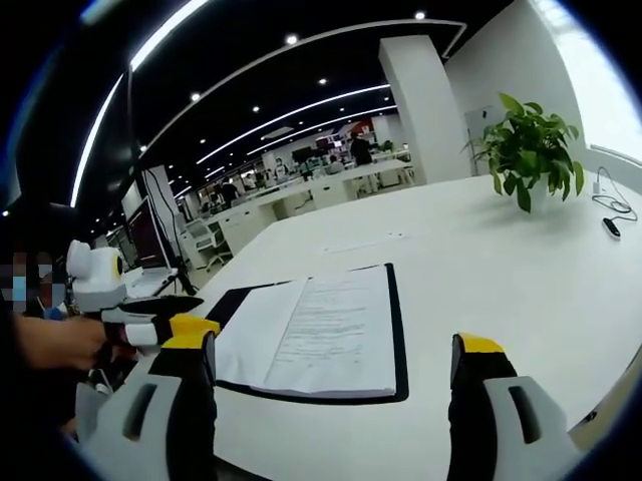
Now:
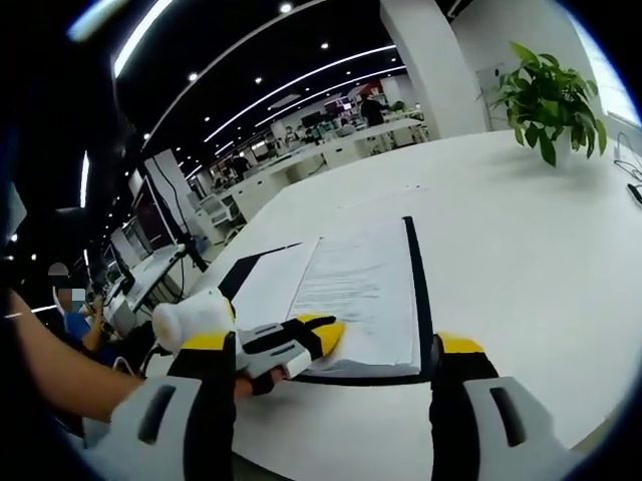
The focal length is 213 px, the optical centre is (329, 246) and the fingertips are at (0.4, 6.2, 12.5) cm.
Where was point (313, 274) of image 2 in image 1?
[302, 310]
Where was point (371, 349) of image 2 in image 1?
[355, 376]
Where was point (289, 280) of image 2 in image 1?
[280, 314]
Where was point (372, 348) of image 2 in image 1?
[355, 375]
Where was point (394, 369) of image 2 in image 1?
[374, 392]
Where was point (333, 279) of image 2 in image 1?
[321, 316]
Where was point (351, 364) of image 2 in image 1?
[336, 388]
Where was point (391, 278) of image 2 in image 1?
[373, 318]
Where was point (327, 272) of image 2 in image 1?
[315, 309]
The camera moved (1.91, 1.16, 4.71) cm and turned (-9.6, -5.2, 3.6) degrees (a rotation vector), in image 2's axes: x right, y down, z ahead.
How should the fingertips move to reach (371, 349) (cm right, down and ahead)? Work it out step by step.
Same point in image 1: (355, 376)
Lens distortion: too large to triangulate
Depth by eye ≈ 20.2 cm
Right of the camera ≈ 4.5 cm
Down from the camera ≈ 10.9 cm
Offset = (right, down, depth) - fingertips = (4.5, 10.9, 20.2) - (0.4, 6.2, 12.5) = (4.1, 4.7, 7.7) cm
If I closed now, would that point be between the fingertips? no
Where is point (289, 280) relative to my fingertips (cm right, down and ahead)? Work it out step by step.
Same point in image 1: (280, 314)
Lens distortion: too large to triangulate
Depth by eye ≈ 38.4 cm
Right of the camera ≈ -7.3 cm
Down from the camera ≈ 6.3 cm
Offset = (right, down, depth) - fingertips = (-7.3, 6.3, 38.4) - (0.4, 6.2, 12.5) = (-7.7, 0.1, 25.9) cm
If I closed now, would that point be between the fingertips? no
